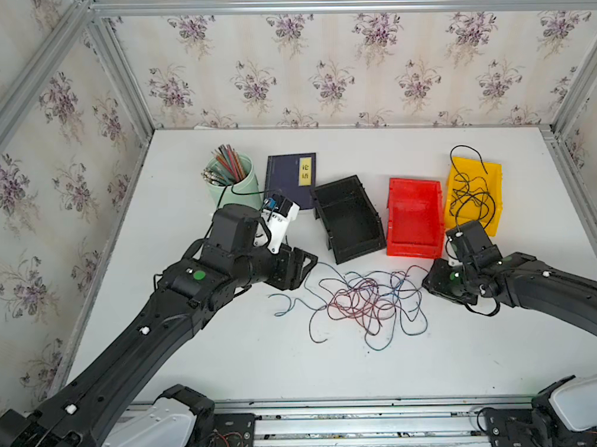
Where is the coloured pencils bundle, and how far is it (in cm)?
(225, 166), 97.8 cm
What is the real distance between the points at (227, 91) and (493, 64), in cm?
71.5
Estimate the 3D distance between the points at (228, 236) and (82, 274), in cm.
57.6
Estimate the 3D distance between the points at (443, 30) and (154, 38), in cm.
71.2
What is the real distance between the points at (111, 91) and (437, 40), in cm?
83.0
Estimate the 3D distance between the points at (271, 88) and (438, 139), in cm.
51.0
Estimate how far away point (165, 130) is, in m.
1.249
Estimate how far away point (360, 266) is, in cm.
94.7
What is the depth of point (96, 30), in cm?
98.5
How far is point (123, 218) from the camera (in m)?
1.060
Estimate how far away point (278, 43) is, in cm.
108.0
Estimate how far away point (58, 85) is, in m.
0.890
